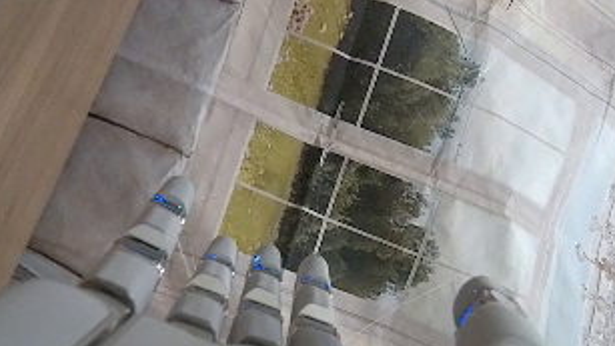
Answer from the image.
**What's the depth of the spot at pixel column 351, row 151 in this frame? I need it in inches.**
Approximately 23.3 inches

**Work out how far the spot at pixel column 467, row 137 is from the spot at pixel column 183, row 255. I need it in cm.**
Approximately 38.7 centimetres

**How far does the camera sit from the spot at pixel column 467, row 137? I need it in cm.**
Approximately 59.9 centimetres

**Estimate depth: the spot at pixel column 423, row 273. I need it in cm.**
Approximately 57.7 centimetres

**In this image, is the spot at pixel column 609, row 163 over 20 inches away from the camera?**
Yes

